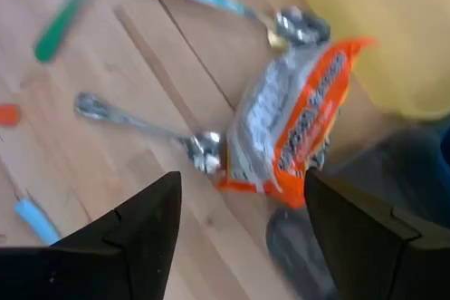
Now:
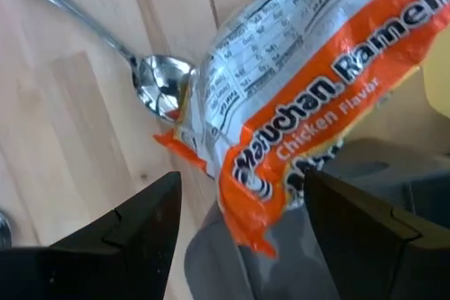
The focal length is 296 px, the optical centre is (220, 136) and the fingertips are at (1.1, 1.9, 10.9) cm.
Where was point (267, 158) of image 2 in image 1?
[293, 160]
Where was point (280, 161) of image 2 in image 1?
[300, 160]
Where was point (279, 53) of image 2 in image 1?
[279, 105]
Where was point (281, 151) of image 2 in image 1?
[299, 155]
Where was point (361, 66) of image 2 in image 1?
[321, 97]
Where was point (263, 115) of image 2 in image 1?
[282, 138]
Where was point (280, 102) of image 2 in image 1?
[290, 128]
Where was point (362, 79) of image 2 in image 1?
[324, 103]
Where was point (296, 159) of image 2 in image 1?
[309, 156]
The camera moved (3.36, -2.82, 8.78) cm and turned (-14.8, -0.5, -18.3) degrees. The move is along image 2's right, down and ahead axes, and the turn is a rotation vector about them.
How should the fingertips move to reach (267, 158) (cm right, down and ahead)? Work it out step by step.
In image 1: (293, 160)
Lens distortion: small
With the camera's turn undone = (293, 160) rotated by (14.8, 0.5, 18.3) degrees = (297, 107)
Disparity in y = 107 - 158 = -51 px
Pixels from centre = 107 - 136 = -29 px
Depth = (focal length * move down - pixels from centre * move ahead) / disparity = (296 * (-2.82) - (-29) * 8.78) / (-51) = (-834.72 - (-254.62)) / (-51) = -580.1 / (-51) = 11.4 cm
Right of the camera = (x - centre x) * depth / focal length = (267 - 220) * 11.4 / 296 = 1.8 cm
Down from the camera = (y - centre y) * depth / focal length = (158 - 136) * 11.4 / 296 = 0.8 cm
Offset = (right, down, depth) - fingertips = (1.8, 0.8, 11.4) - (1.1, 1.9, 10.9) = (0.7, -1.1, 0.5) cm
Between the fingers? maybe
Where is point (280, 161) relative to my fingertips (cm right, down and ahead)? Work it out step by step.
In image 1: (300, 160)
Lens distortion: small
With the camera's turn undone = (300, 160) rotated by (14.8, 0.5, 18.3) degrees = (303, 109)
Disparity in y = 109 - 161 = -52 px
Pixels from centre = 109 - 136 = -27 px
Depth = (focal length * move down - pixels from centre * move ahead) / disparity = (296 * (-2.82) - (-27) * 8.78) / (-52) = (-834.72 - (-237.06)) / (-52) = -597.66 / (-52) = 11.5 cm
Right of the camera = (x - centre x) * depth / focal length = (280 - 220) * 11.5 / 296 = 2.3 cm
Down from the camera = (y - centre y) * depth / focal length = (161 - 136) * 11.5 / 296 = 1.0 cm
Offset = (right, down, depth) - fingertips = (2.3, 1.0, 11.5) - (1.1, 1.9, 10.9) = (1.2, -0.9, 0.6) cm
Between the fingers? maybe
